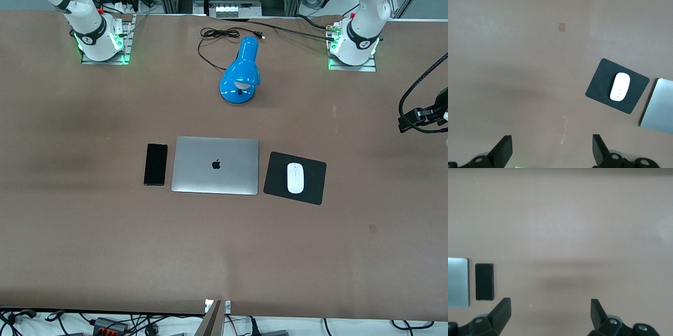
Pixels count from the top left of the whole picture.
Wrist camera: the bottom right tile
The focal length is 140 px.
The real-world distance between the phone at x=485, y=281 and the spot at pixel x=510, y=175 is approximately 17 inches.
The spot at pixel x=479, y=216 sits 21 inches from the camera.
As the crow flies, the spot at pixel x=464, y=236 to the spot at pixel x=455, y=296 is 10 inches.
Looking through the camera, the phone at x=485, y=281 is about 22 inches away.
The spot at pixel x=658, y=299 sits 23 inches from the camera.
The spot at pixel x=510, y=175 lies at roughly 21 inches from the camera.
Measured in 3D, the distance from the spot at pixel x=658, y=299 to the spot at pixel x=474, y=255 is 31 inches.
